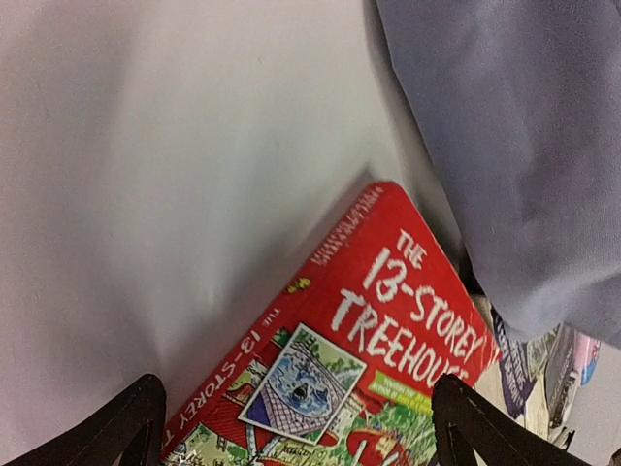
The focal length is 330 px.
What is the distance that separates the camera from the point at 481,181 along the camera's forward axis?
0.117 meters

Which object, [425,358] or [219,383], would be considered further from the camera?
[425,358]

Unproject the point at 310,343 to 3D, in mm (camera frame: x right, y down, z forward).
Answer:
(3, 40, 108)

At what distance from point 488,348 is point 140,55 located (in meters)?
0.211

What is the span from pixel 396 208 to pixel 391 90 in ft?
0.198

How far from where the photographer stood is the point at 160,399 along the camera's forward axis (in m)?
0.089

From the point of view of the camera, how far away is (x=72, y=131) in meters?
0.080

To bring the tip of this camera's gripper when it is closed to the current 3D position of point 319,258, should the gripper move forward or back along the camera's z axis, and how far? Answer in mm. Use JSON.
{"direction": "forward", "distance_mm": 22}

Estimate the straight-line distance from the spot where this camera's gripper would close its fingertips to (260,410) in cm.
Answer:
1.8

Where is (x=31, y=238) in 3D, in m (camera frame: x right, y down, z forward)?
(-0.080, 0.003, 0.075)

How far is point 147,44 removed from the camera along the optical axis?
0.292 ft

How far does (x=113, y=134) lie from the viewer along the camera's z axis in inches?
3.41

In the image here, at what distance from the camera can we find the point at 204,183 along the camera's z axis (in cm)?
10.3

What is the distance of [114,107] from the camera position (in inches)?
3.38

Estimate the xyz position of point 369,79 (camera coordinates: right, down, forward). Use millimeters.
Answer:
(30, -66, 136)

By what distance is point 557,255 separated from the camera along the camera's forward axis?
100mm

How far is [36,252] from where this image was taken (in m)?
0.076

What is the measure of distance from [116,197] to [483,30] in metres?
0.136

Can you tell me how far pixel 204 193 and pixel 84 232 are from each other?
40mm

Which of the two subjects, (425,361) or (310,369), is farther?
(425,361)

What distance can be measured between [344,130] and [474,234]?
0.072 m

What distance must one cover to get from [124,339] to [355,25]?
0.157 metres

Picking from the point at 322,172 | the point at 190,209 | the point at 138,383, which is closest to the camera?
the point at 138,383

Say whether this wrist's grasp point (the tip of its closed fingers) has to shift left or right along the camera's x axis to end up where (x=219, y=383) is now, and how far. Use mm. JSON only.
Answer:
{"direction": "left", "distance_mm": 28}

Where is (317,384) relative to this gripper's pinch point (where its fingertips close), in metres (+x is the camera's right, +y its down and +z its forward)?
(0.005, 0.005, 0.016)

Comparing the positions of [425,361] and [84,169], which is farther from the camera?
[425,361]

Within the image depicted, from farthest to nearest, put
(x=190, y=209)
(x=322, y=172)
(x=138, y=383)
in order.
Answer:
(x=322, y=172), (x=190, y=209), (x=138, y=383)
